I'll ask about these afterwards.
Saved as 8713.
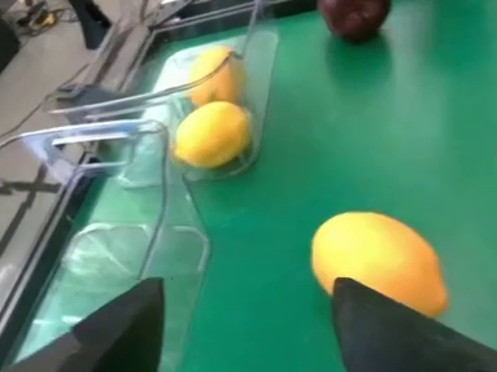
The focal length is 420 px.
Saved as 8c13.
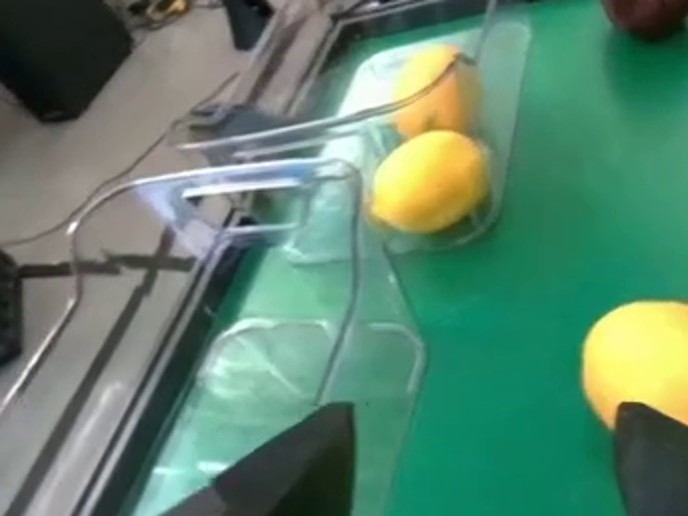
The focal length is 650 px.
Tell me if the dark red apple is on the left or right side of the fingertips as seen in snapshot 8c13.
right
